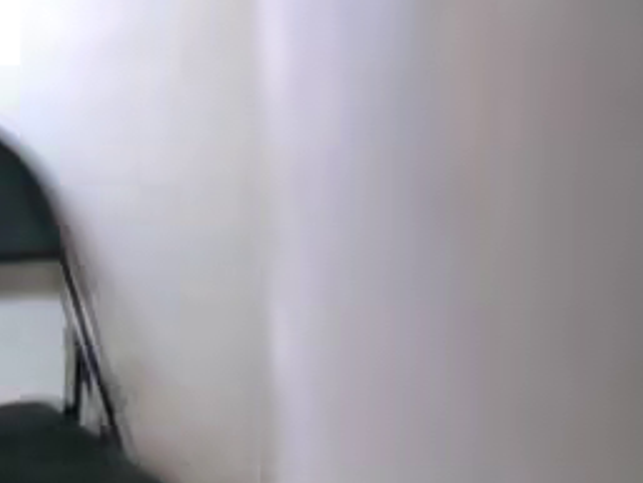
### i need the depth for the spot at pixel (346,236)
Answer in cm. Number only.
4.8

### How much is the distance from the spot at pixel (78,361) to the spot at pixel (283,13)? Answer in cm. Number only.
118.6

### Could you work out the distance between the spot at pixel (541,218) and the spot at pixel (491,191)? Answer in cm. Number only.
0.3

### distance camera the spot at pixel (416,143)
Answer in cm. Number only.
4.3

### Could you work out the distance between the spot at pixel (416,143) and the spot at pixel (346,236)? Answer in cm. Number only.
0.7

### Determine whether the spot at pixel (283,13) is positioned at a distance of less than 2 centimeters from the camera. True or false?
false

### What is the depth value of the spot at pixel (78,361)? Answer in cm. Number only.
119.5

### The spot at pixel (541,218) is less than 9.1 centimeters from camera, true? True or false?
true

